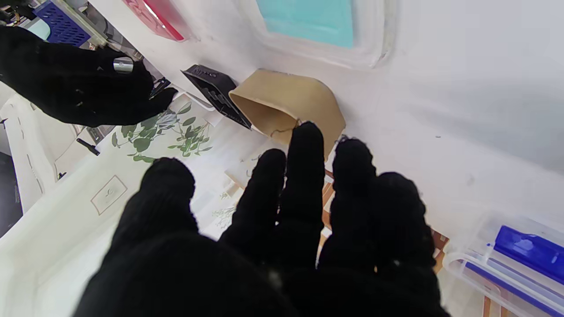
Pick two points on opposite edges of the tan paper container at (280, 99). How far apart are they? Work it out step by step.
Physical span ≈ 14.5 cm
Opposite edges: (244, 81), (340, 134)
Apparent span = √((340 - 244)² + (134 - 81)²) = 110 px
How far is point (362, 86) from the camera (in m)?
0.23
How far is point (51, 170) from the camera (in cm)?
164.7
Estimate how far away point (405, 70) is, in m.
0.19
